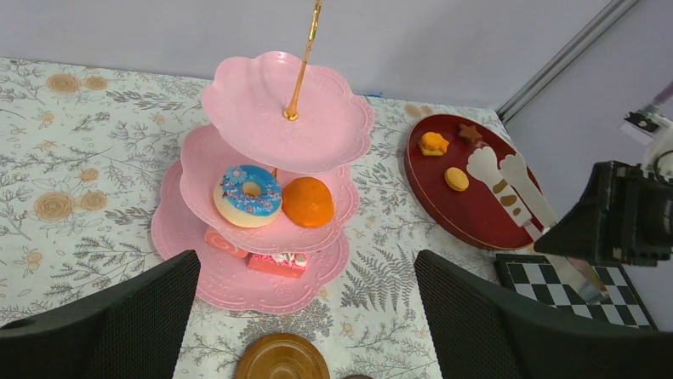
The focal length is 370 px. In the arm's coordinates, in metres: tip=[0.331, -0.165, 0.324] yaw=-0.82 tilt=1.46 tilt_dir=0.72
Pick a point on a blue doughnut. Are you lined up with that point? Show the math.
Blue doughnut: at (260, 204)
Going straight down, the gripper lands at: (216, 375)
Gap right in the image: about 0.006 m
Gap up in the image: about 0.134 m
Image right, in the arm's axes = (cos(yaw), sin(yaw)) = (cos(-0.82), sin(-0.82)) = (0.682, -0.731)
Image up, in the arm's axes = (-sin(yaw), cos(yaw)) = (0.731, 0.682)
Move = gap right * image right + gap up * image up = 0.006 * (0.682, -0.731) + 0.134 * (0.731, 0.682) = (0.102, 0.087) m
Goal = tip + move = (0.331, -0.165) + (0.102, 0.087) = (0.433, -0.078) m
Length of the move = sqrt(0.102^2 + 0.087^2) = 0.134 m
Lined up (within 0.02 m)? 0.134 >= 0.02, so no
